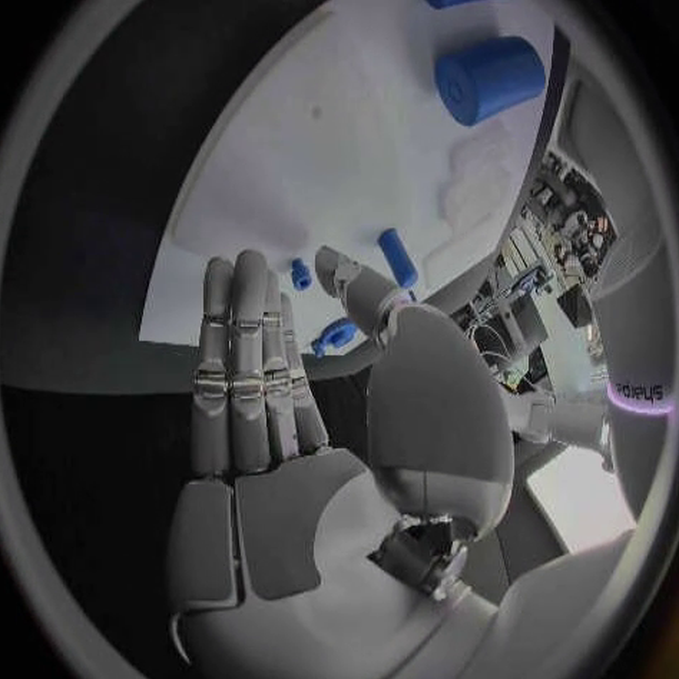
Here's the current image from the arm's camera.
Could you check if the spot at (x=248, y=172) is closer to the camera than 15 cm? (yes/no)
Yes.

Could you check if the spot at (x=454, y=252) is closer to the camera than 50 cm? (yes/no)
Yes.

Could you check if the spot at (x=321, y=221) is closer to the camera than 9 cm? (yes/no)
No.

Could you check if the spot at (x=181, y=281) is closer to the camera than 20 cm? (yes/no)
Yes.

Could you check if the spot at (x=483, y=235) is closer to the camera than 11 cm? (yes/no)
No.

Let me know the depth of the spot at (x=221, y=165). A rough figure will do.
0.06 m.

